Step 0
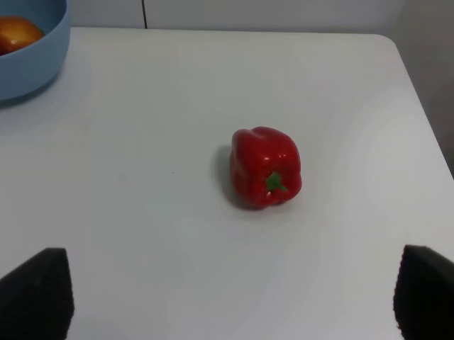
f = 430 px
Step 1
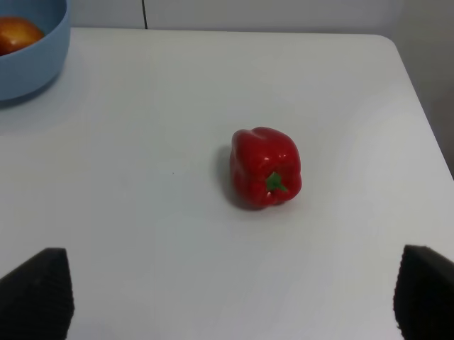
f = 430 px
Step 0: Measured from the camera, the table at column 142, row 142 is 0.510 metres away.
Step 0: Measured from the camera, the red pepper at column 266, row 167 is 0.420 metres away.
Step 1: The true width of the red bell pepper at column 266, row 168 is 0.073 metres.
